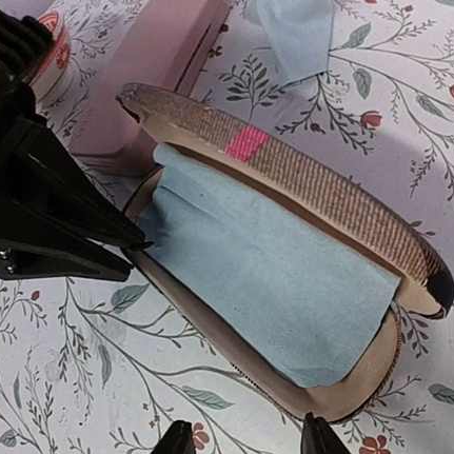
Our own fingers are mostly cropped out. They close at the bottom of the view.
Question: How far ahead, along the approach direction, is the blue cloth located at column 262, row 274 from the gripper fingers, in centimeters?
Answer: 8.0 centimeters.

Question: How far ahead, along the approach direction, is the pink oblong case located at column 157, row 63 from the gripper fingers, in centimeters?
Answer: 17.6 centimeters.

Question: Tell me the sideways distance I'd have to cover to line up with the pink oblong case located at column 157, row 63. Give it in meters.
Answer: Left by 0.056 meters.

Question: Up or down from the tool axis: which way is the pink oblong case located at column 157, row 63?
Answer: Up.

